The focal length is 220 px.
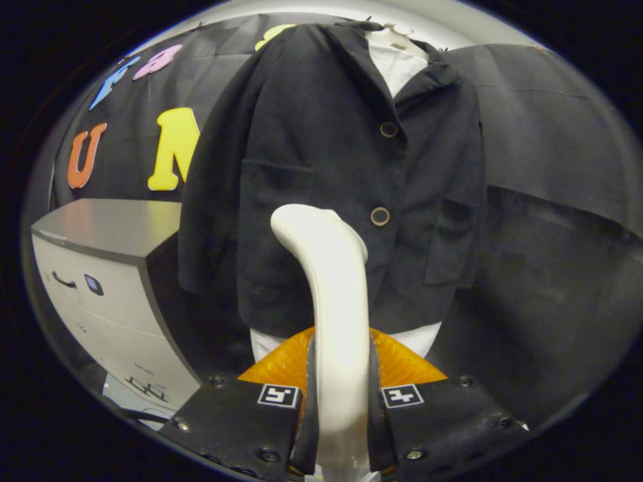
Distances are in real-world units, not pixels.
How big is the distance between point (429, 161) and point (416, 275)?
18.4 cm

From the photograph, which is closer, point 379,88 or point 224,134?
point 379,88

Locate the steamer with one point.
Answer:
(333, 294)

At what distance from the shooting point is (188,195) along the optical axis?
0.240 m

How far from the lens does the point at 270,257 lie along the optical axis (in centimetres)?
25.2

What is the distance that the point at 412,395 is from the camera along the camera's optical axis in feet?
0.184

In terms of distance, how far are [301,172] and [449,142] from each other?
0.721 feet

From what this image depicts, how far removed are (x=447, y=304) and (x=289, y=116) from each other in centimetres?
37.6

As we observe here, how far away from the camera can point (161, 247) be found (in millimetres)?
247

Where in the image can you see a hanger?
[397, 30]

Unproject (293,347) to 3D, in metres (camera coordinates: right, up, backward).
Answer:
(-0.018, -0.072, -0.112)

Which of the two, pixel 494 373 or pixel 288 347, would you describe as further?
pixel 494 373

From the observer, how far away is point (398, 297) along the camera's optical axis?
28.8 centimetres

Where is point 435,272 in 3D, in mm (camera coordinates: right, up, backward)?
(163, -52, -276)

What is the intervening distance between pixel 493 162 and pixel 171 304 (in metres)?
0.724

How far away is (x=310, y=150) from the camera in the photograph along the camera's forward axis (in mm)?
223

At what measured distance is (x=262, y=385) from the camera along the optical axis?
6.8 cm

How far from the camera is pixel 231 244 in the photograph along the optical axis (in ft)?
0.987

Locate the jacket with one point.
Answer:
[320,167]

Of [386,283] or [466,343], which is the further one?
[466,343]
